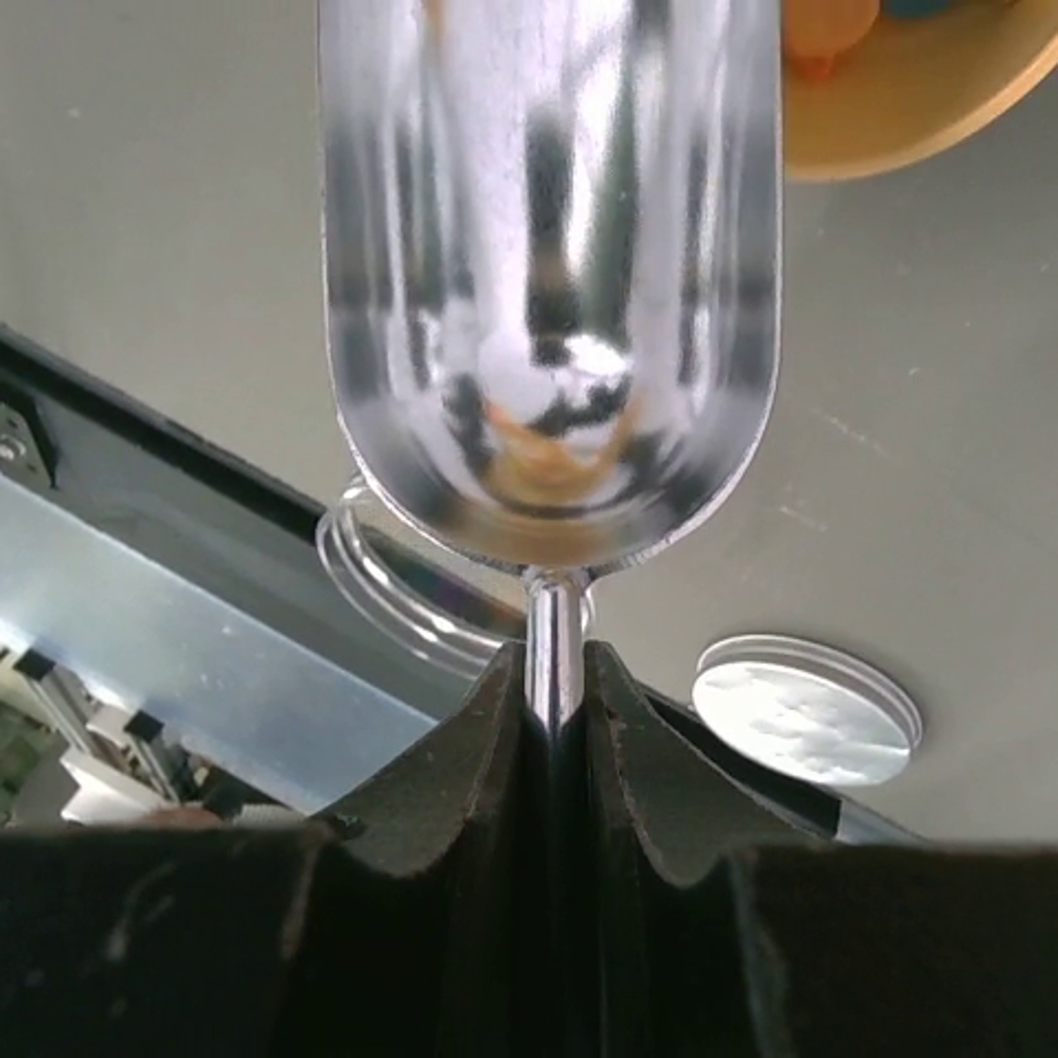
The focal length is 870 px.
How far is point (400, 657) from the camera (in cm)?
45.5
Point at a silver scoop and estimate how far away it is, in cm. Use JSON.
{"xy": [554, 186], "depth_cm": 10.3}
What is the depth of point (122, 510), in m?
0.46
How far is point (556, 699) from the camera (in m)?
0.11
